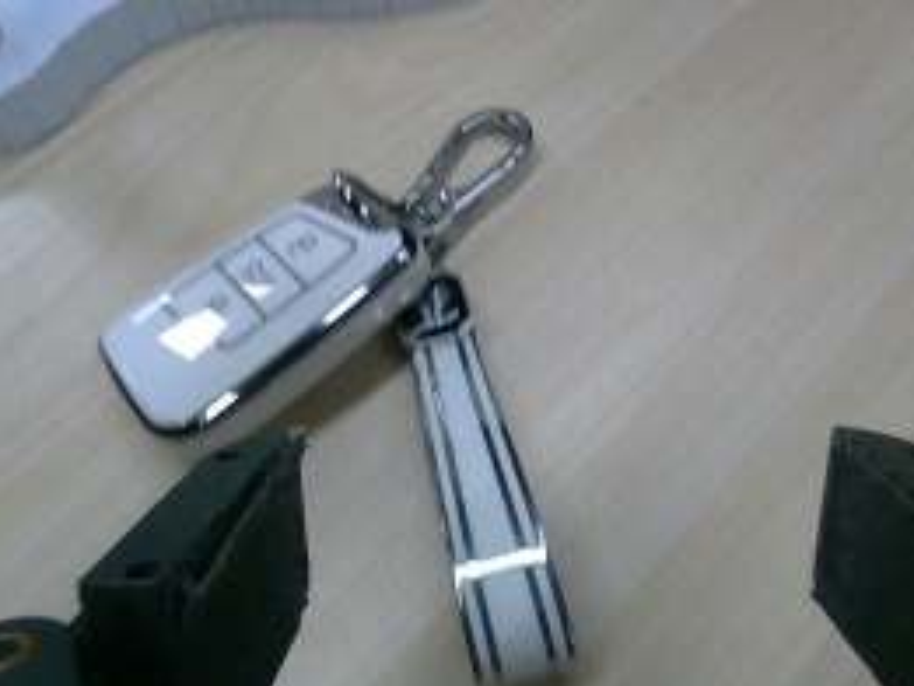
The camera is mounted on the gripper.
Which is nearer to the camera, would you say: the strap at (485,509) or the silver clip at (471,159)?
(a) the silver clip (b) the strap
b
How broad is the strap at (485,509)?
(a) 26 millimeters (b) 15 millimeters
b
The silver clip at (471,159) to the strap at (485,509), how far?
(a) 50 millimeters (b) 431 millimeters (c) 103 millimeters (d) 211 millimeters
c
